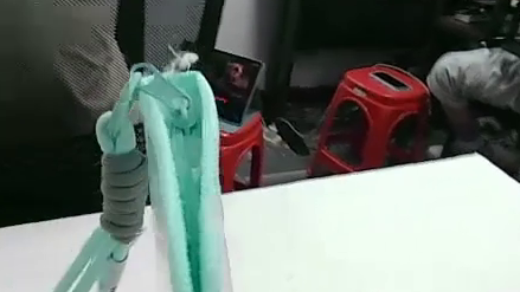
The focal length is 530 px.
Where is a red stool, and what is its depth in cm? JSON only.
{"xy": [385, 92], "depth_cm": 188.3}
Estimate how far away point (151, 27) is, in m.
0.768
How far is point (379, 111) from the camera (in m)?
1.868
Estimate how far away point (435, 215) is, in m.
0.651
